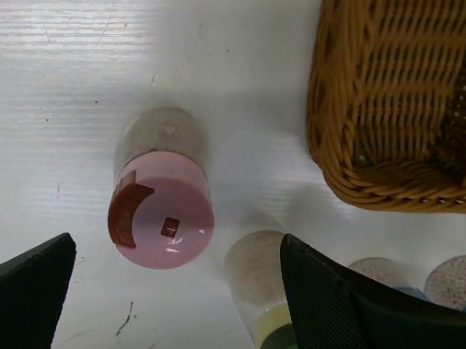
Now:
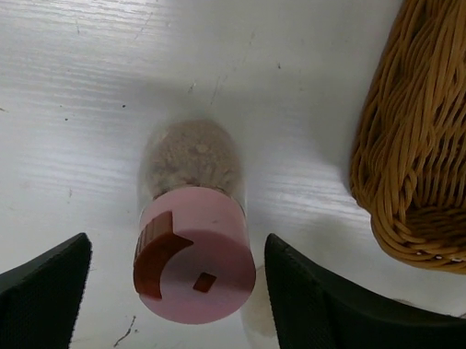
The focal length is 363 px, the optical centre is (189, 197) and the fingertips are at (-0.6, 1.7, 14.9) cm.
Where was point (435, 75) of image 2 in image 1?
[349, 33]
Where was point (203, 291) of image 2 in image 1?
[171, 235]
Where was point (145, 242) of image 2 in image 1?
[115, 197]
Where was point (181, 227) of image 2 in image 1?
[142, 177]
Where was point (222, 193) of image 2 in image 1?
[181, 155]
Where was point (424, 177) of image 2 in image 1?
[373, 134]
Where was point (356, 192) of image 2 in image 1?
[315, 155]
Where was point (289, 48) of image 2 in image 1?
[234, 33]
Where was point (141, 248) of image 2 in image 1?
[112, 202]
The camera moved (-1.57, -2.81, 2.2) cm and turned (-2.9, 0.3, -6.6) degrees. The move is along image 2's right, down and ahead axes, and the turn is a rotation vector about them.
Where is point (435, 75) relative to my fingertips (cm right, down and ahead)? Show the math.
Same point in image 1: (349, 33)
Lens distortion: small
Corrected for the turn = (349, 33) rotated by (2.9, -0.3, 6.6) degrees = (370, 31)
Shift in x = 370 - 435 = -65 px
Pixels from centre = 370 - 189 = 181 px
Depth = (focal length * move right - pixels from centre * move ahead) / shift = (363 * (-1.57) - 181 * 2.2) / (-65) = (-569.91 - 398.2) / (-65) = -968.11 / (-65) = 14.9 cm
Right of the camera = (x - centre x) * depth / focal length = (435 - 189) * 14.9 / 363 = 10.1 cm
Down from the camera = (y - centre y) * depth / focal length = (75 - 197) * 14.9 / 363 = -5.0 cm
Offset = (right, down, depth) - fingertips = (10.1, -5.0, 14.9) - (-0.6, 1.7, 14.9) = (10.7, -6.7, 0.0) cm
Between the fingers? no
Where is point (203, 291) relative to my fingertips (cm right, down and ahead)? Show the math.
Same point in image 1: (171, 235)
Lens distortion: small
Corrected for the turn = (171, 235) rotated by (2.9, -0.3, 6.6) degrees = (166, 214)
Shift in y = 214 - 291 = -77 px
Pixels from centre = 214 - 197 = 17 px
Depth = (focal length * move down - pixels from centre * move ahead) / shift = (363 * (-2.81) - 17 * 2.2) / (-77) = (-1020.03 - 37.4) / (-77) = -1057.43 / (-77) = 13.7 cm
Right of the camera = (x - centre x) * depth / focal length = (203 - 189) * 13.7 / 363 = 0.5 cm
Down from the camera = (y - centre y) * depth / focal length = (291 - 197) * 13.7 / 363 = 3.5 cm
Offset = (right, down, depth) - fingertips = (0.5, 3.5, 13.7) - (-0.6, 1.7, 14.9) = (1.1, 1.8, -1.2) cm
Between the fingers? yes
